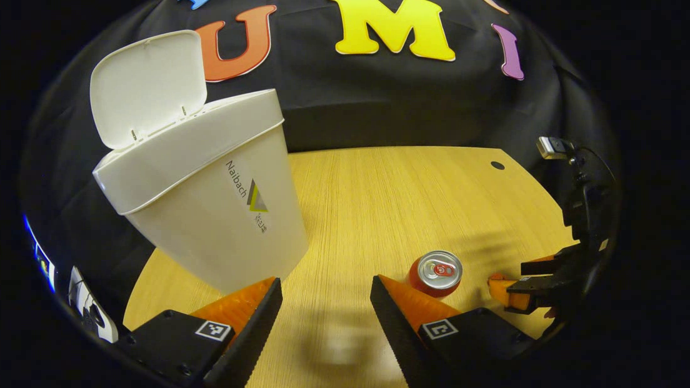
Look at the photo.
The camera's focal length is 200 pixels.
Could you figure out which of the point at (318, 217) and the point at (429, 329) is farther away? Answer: the point at (318, 217)
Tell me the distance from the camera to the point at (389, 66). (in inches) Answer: 17.4 in
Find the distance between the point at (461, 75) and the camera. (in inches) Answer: 17.0 in
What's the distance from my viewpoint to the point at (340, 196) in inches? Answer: 17.8 in
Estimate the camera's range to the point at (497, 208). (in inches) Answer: 15.1 in
